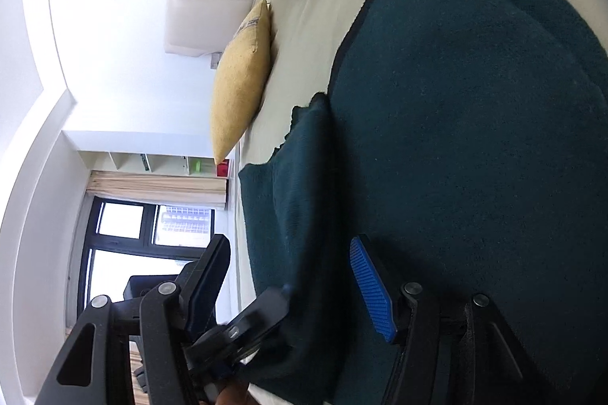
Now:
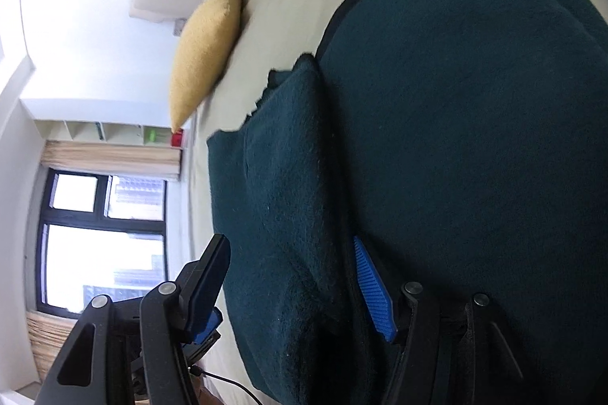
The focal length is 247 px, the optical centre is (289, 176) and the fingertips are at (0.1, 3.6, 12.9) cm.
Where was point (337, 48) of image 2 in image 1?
[342, 85]
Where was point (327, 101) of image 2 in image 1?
[332, 136]
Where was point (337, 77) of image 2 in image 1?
[343, 112]
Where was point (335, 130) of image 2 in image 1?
[341, 164]
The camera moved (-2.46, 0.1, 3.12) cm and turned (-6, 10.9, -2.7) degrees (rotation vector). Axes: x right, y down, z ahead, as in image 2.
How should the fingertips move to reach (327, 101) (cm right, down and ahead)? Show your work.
Same point in image 1: (332, 136)
Lens distortion: small
Corrected for the turn = (332, 136) rotated by (6, -10.9, 2.7) degrees = (287, 111)
Shift in x = 287 − 327 = -40 px
Pixels from centre = 287 − 289 = -2 px
Depth = (focal length × move right − pixels from centre × move ahead) ÷ shift = (247 × (-2.46) − (-2) × 3.12) ÷ (-40) = (-607.62 − (-6.24)) ÷ (-40) = -601.38 ÷ (-40) = 15.0 cm
Right of the camera ≈ 2.4 cm
Down from the camera ≈ -4.8 cm
Offset = (right, down, depth) − fingertips = (2.4, -4.8, 15.0) − (0.1, 3.6, 12.9) = (2.3, -8.4, 2.1) cm
Is that point where the fingertips would close? no
